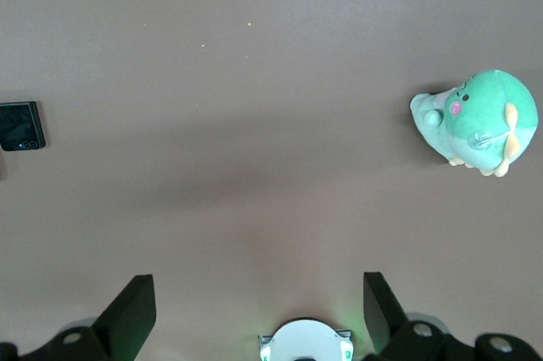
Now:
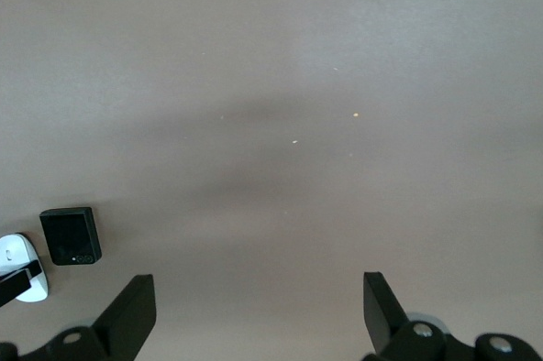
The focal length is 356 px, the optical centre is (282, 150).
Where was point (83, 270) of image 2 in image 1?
[29, 155]
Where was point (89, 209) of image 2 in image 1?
[33, 102]
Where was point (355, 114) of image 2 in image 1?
[249, 24]
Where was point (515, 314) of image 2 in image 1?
[373, 188]
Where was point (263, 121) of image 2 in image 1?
[177, 28]
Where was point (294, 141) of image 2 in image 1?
[203, 45]
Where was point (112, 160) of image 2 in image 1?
[53, 59]
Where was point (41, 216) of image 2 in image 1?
out of view
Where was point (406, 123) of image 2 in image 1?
[288, 32]
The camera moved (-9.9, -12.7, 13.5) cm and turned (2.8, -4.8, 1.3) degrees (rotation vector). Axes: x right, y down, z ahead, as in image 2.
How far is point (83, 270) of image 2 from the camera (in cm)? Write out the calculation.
Match in image 1: (29, 155)
Lens distortion: small
With the camera's turn undone = (29, 155) rotated by (-2.8, 4.8, -1.3) degrees = (71, 177)
Parallax in y = 177 - 270 = -93 px
Pixels from centre = 177 - 150 = 27 px
Depth = (focal length × move down - pixels from centre × move ahead) / parallax = (356 × (-12.7) - 27 × 13.5) / (-93) = (-4521.2 - 364.5) / (-93) = -4885.7 / (-93) = 52.5 cm
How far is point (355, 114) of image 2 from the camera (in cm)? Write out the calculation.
Match in image 1: (249, 24)
Lens distortion: small
With the camera's turn undone = (249, 24) rotated by (-2.8, 4.8, -1.3) degrees = (277, 44)
Parallax in x = 277 - 355 = -78 px
Pixels from centre = 277 - 282 = -5 px
Depth = (focal length × move right - pixels from centre × move ahead) / parallax = (356 × (-9.9) - (-5) × 13.5) / (-78) = (-3524.4 - (-67.5)) / (-78) = -3456.9 / (-78) = 44.3 cm
